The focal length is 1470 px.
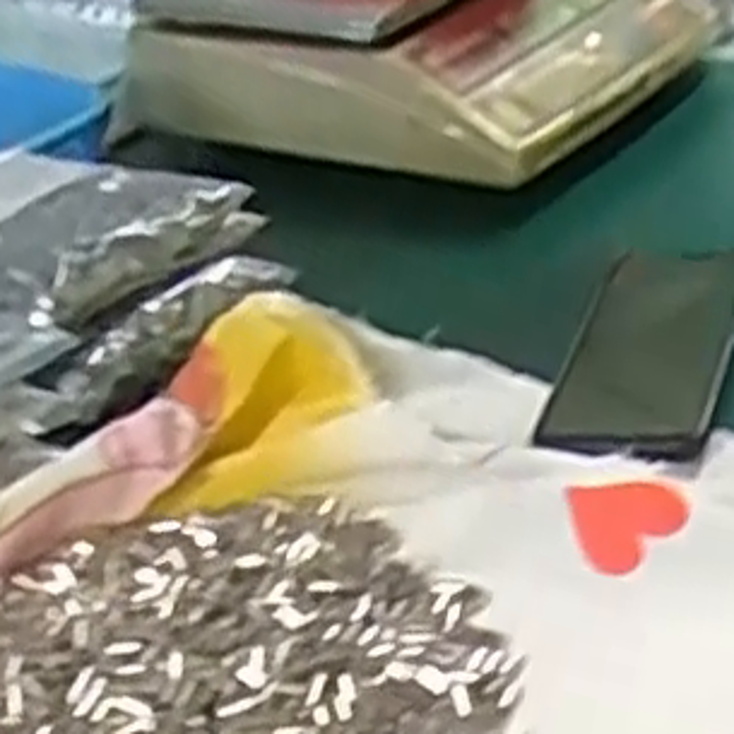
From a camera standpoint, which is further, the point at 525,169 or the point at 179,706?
the point at 525,169

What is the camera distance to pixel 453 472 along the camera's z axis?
61.2 cm

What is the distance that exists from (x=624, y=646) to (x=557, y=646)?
2.4 centimetres

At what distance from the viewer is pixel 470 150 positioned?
0.842 meters

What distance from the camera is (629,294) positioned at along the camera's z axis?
0.688 meters

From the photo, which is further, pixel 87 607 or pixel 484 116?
pixel 484 116

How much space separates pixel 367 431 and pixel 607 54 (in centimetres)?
39.8

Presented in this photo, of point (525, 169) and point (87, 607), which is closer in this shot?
point (87, 607)

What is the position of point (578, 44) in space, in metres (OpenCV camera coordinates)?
(0.134, -0.204, 0.936)

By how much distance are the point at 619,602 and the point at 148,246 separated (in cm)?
28.1

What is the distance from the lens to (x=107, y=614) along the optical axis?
53.9 centimetres

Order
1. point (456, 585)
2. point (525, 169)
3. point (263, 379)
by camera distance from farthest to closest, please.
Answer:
1. point (525, 169)
2. point (263, 379)
3. point (456, 585)

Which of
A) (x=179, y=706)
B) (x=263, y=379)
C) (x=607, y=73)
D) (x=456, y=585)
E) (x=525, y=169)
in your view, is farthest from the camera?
(x=607, y=73)

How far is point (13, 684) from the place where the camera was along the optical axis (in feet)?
1.694

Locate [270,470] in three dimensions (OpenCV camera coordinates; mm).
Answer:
(-41, 45, 637)

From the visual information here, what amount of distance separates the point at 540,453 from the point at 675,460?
5.5 centimetres

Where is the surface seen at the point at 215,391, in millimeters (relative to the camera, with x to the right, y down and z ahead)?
(-68, 11, 674)

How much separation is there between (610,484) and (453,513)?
7.1 cm

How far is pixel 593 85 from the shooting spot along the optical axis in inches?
35.78

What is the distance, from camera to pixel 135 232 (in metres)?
0.673

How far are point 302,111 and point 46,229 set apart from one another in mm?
259

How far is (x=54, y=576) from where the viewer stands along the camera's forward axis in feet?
1.902

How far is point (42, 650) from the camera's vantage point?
527mm
